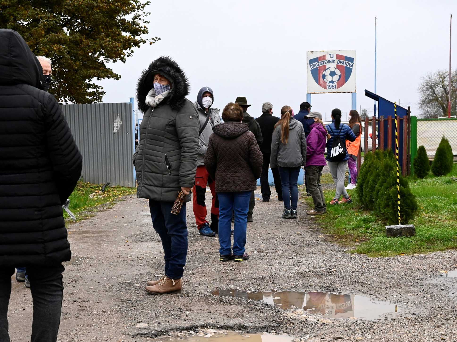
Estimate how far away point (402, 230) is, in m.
7.883
